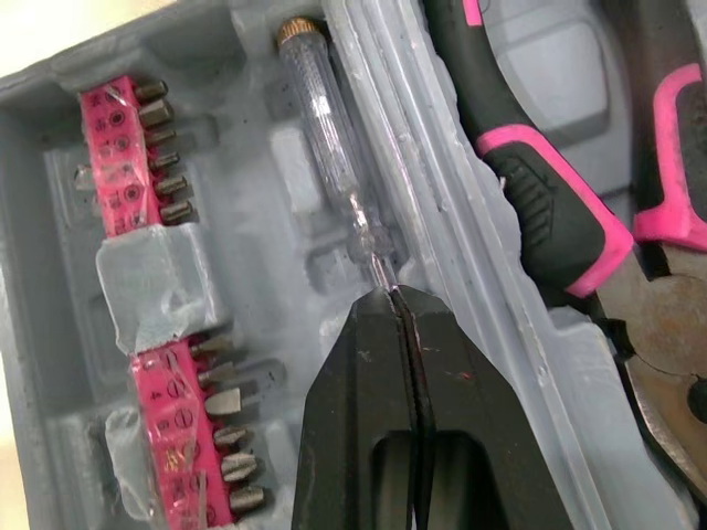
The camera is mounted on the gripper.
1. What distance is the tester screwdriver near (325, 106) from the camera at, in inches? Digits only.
4.6
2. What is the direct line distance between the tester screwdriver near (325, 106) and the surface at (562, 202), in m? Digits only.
0.065
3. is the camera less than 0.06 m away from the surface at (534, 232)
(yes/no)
No
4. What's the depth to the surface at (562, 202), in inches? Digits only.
3.8
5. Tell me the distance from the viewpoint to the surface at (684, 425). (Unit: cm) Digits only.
8.9
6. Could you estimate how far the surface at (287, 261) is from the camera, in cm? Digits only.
11.8
